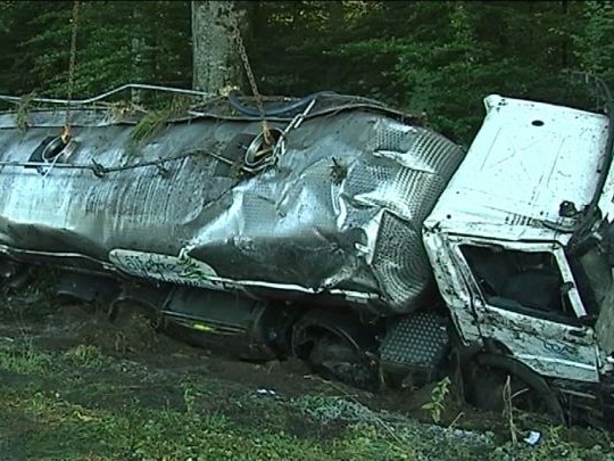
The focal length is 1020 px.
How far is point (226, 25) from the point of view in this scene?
13303 mm

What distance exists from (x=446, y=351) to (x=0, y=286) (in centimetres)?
631

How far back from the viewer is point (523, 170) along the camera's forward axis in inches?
294

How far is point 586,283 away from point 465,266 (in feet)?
2.77

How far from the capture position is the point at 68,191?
10.1 metres

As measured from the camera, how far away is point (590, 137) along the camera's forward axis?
7.65 metres

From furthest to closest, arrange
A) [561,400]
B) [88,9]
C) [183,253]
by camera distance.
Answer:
1. [88,9]
2. [183,253]
3. [561,400]

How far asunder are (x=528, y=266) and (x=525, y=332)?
476 millimetres

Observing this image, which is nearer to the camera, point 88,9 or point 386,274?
point 386,274

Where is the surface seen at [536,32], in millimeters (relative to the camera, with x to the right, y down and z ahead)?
(3377, -2918, 15186)

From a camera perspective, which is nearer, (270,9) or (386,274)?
(386,274)

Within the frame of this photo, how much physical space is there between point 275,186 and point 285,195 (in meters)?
0.16

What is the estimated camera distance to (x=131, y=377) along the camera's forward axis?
26.7 feet

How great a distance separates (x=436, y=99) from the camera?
1343cm

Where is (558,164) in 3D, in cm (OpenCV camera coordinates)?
(182, -48, 745)

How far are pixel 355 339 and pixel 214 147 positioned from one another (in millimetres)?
2175

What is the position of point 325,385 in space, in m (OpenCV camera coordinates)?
(0.15, 1.23, 8.16)

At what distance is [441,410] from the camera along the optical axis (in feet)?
23.7

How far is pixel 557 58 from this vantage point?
14747 mm

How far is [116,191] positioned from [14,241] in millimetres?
1999

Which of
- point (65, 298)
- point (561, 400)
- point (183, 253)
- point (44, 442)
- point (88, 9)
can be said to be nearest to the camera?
point (44, 442)

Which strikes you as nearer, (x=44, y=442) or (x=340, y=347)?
(x=44, y=442)

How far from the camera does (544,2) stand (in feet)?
55.7
